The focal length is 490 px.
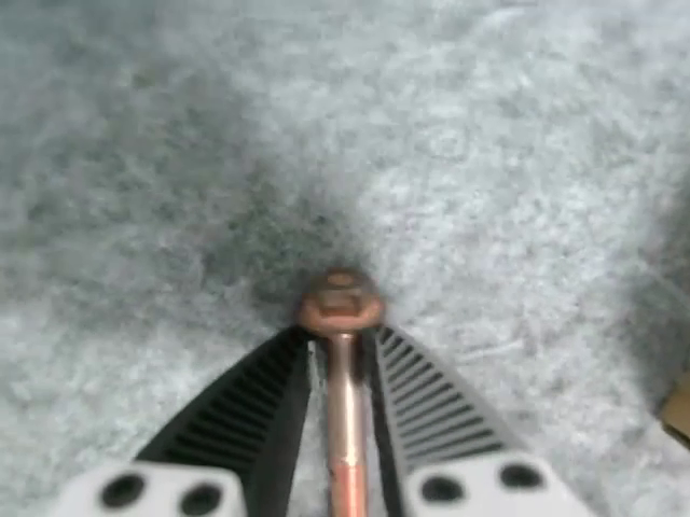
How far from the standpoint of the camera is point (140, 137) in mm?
105

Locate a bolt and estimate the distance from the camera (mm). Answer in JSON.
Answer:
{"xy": [345, 431], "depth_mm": 118}

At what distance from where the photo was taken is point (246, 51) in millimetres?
103

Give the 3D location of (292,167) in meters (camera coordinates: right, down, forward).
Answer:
(-0.012, -0.021, 0.109)

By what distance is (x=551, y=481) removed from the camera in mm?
74

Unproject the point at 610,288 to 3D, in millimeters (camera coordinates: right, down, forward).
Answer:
(66, 7, 122)

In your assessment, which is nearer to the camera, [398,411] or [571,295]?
[398,411]

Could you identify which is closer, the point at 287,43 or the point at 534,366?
the point at 287,43

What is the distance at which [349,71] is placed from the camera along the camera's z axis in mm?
106

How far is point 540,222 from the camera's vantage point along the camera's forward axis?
0.384 feet

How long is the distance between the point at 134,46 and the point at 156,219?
0.118 ft

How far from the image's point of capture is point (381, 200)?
0.370 feet

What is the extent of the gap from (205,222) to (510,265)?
0.240 ft

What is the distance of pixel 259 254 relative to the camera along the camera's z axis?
0.370 ft

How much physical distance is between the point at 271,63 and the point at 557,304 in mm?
89

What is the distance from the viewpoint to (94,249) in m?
0.11

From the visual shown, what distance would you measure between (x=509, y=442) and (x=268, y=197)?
70 millimetres

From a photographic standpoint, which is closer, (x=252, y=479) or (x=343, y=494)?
(x=252, y=479)
